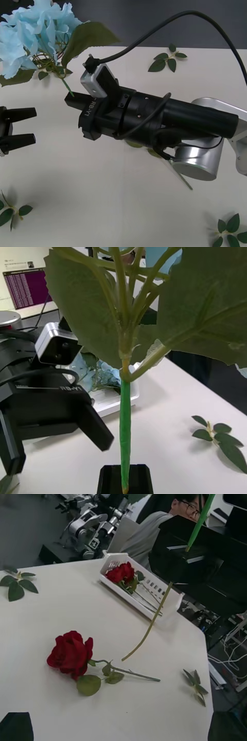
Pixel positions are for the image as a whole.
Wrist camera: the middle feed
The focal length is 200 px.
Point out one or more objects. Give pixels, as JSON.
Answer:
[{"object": "stem", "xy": [124, 436]}]

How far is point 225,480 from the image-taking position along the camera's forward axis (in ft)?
1.27

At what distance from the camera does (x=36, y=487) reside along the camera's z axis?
0.42m

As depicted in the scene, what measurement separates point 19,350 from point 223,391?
1.80m

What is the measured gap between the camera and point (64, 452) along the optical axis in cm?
49.2

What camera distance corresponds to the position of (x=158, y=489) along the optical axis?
0.39 meters

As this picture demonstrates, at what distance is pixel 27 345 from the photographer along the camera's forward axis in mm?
301

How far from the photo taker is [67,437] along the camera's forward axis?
535 millimetres

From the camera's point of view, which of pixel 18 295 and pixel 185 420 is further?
pixel 18 295

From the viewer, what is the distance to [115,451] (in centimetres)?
47.7

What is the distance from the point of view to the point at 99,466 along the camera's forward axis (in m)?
0.45

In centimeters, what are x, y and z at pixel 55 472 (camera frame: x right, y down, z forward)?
(-15.2, 22.8, 44.8)

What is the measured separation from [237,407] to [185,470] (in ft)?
4.54

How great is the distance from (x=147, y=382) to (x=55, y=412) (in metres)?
0.50

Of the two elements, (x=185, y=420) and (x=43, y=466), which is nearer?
(x=43, y=466)

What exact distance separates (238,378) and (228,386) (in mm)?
180

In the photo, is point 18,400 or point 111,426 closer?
point 18,400

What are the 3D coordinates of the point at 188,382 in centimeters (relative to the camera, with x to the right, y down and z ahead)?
(21.8, 3.9, 68.0)
